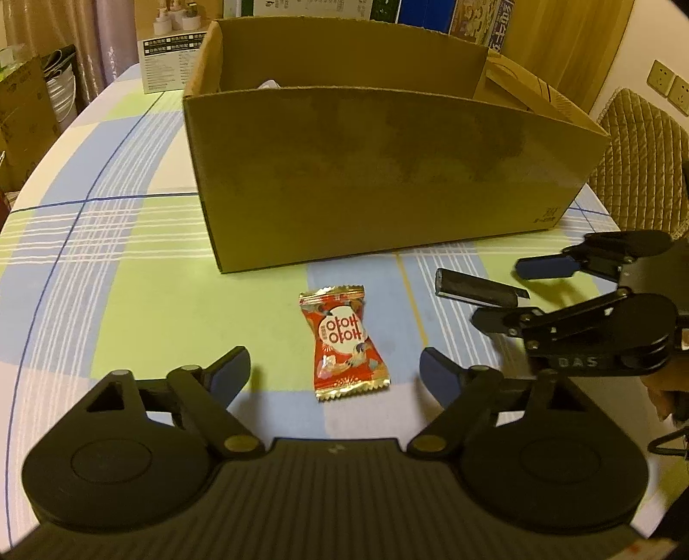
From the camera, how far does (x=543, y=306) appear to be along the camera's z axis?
23.3cm

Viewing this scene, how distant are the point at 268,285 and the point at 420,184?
11.9 cm

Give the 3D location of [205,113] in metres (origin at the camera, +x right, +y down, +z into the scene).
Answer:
(-0.057, -0.068, 0.117)

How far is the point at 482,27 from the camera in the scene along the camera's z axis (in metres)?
0.396

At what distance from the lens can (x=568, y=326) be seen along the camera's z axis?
14.2cm

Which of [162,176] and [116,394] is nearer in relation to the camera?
[116,394]

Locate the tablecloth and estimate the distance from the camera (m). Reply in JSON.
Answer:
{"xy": [107, 258], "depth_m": 0.207}

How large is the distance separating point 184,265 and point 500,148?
231 mm

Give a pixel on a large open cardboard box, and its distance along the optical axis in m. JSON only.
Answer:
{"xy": [387, 172], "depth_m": 0.173}

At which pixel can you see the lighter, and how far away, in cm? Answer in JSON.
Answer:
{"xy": [478, 290], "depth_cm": 22.4}

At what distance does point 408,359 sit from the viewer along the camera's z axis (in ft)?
0.633

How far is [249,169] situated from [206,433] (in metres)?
0.124

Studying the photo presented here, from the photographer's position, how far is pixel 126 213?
0.236m

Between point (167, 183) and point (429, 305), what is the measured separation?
25.3 cm

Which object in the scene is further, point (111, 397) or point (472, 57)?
point (472, 57)

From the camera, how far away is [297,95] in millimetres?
123

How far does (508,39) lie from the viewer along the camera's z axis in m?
0.518

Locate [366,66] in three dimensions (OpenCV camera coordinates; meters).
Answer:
(0.034, -0.234, 0.308)

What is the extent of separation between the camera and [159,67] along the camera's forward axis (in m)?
0.348
